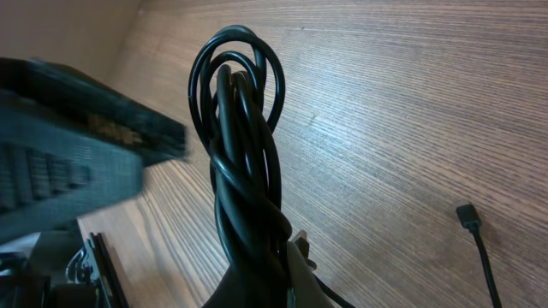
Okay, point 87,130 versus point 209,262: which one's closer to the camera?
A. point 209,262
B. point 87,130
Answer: B
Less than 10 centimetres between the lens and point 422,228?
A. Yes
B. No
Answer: B
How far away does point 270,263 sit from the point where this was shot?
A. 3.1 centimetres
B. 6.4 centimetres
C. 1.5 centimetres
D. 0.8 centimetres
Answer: B
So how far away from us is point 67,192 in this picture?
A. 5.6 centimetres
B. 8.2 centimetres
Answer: B
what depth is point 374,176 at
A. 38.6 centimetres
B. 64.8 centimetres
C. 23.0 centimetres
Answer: C
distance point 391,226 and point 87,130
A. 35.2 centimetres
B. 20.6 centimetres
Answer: B
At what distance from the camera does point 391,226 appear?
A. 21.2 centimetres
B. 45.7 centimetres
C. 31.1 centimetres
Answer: A
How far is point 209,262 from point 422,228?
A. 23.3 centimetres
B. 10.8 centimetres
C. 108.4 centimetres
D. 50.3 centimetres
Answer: A
